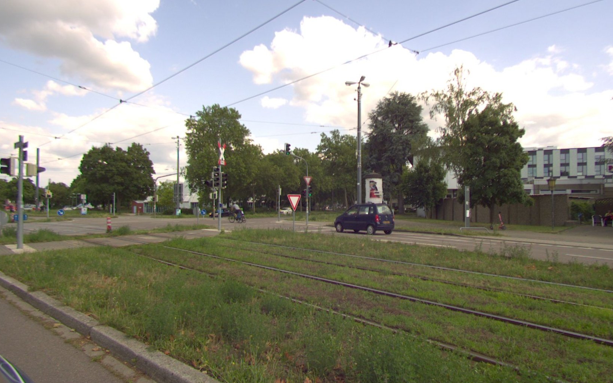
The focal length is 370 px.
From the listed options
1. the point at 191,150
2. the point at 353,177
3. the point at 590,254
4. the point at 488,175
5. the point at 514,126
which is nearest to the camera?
the point at 590,254

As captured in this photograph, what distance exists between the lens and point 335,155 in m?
55.6

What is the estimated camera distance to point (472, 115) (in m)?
29.0

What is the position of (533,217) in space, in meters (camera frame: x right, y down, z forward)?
(17.61, 2.00, 28.30)

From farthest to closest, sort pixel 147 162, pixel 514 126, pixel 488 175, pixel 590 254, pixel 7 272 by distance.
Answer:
pixel 147 162 → pixel 514 126 → pixel 488 175 → pixel 590 254 → pixel 7 272

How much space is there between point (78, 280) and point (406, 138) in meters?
48.9

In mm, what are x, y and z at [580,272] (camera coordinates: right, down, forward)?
(5687, 1639, 7503)

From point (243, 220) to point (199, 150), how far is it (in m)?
32.6

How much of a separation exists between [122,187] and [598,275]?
232 ft

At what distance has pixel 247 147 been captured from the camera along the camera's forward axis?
6237 cm

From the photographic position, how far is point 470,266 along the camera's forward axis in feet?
28.8

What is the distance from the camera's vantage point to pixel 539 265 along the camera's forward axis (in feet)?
27.4

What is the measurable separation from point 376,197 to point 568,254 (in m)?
20.1

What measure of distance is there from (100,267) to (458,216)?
115 ft

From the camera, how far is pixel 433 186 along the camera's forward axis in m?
39.6

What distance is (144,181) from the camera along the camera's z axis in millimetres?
67331

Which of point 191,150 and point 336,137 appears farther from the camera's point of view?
point 191,150

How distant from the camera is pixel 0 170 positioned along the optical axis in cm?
1234

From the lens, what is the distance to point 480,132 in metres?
26.4

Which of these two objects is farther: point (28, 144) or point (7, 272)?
point (28, 144)

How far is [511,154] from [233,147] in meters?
47.7

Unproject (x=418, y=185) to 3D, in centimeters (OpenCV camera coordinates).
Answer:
(1209, -61, 3975)

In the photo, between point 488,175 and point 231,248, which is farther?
point 488,175
